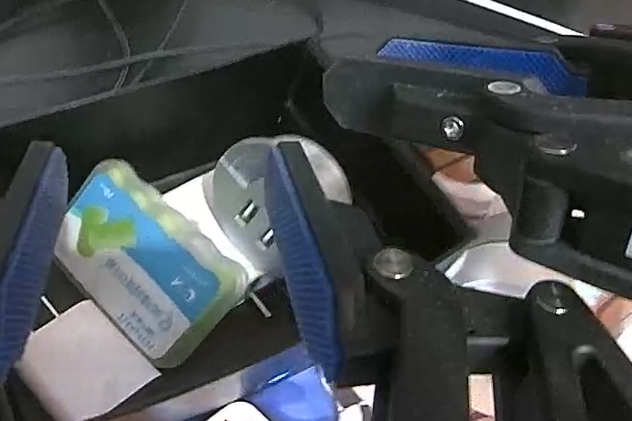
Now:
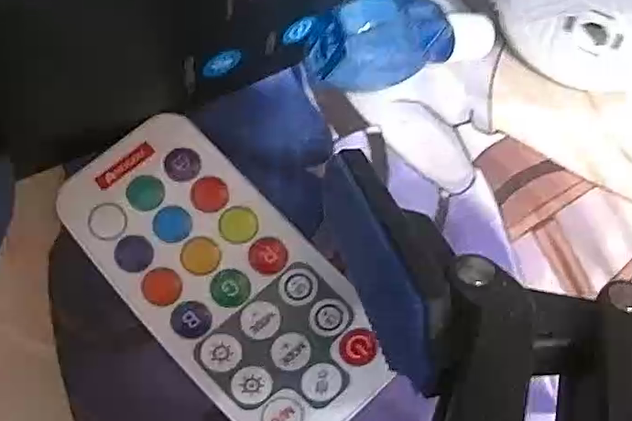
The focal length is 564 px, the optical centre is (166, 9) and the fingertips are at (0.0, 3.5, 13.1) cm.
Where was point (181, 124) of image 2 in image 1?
[248, 408]
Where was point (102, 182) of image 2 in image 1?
out of view
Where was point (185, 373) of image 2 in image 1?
out of view
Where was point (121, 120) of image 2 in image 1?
[209, 408]
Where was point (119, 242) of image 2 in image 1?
out of view
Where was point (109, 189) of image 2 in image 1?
out of view
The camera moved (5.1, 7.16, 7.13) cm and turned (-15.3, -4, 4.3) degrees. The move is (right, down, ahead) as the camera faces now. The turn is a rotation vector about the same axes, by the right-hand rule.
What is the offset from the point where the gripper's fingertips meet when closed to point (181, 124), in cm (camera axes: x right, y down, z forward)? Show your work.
Same point in image 1: (248, 408)
Lens distortion: too large to triangulate
Depth ≈ 13.8 cm
Right of the camera = (x − centre x) × depth ÷ focal length = (181 − 166) × 13.8 ÷ 564 = 0.4 cm
Down from the camera = (y − centre y) × depth ÷ focal length = (124 − 9) × 13.8 ÷ 564 = 2.8 cm
Offset = (right, down, depth) − fingertips = (0.4, 2.8, 13.8) − (0.0, 3.5, 13.1) = (0.4, -0.7, 0.7) cm
Between the fingers? maybe
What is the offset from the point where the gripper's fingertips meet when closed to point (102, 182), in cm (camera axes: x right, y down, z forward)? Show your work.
Same point in image 1: out of view, so can't triangulate
Depth ≈ 13.0 cm
Right of the camera ≈ -1.6 cm
Down from the camera ≈ 4.1 cm
Offset = (right, down, depth) − fingertips = (-1.6, 4.1, 13.0) − (0.0, 3.5, 13.1) = (-1.6, 0.6, -0.1) cm
Between the fingers? yes
